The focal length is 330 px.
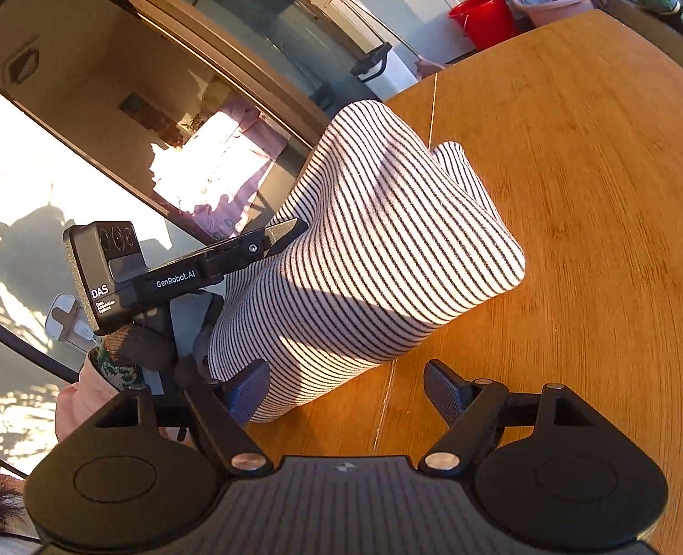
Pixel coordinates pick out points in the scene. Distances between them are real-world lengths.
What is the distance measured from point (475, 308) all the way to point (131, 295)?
0.23 metres

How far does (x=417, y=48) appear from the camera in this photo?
156.7cm

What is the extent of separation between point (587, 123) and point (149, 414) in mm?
283

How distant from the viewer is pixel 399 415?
6.66 inches

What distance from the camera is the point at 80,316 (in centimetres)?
52.4

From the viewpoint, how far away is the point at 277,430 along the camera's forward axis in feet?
0.77

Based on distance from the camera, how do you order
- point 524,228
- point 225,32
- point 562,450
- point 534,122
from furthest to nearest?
point 225,32 > point 534,122 > point 524,228 > point 562,450

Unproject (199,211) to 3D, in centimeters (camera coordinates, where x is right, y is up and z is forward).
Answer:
(-68.3, 31.8, 145.1)

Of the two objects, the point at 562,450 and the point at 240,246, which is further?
the point at 240,246

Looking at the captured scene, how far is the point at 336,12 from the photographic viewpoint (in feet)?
4.84

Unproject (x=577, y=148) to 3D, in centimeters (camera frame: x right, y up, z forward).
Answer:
(15.7, 8.8, 16.4)

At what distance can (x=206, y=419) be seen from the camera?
0.07 metres

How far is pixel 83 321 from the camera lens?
0.52 meters

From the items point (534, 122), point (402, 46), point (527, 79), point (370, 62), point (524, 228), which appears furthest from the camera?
point (402, 46)

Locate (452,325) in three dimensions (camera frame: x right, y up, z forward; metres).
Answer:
(0.063, -0.027, 0.176)

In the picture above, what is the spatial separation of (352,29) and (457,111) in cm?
183.2

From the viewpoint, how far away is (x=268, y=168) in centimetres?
180.1

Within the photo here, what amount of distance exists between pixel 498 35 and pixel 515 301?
1661 millimetres

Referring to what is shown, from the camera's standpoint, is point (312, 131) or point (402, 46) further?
point (402, 46)

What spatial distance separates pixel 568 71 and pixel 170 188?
5.048ft

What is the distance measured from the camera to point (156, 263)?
0.72 m

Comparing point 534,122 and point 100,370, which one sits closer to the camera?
point 534,122

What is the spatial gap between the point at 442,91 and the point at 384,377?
33.7cm
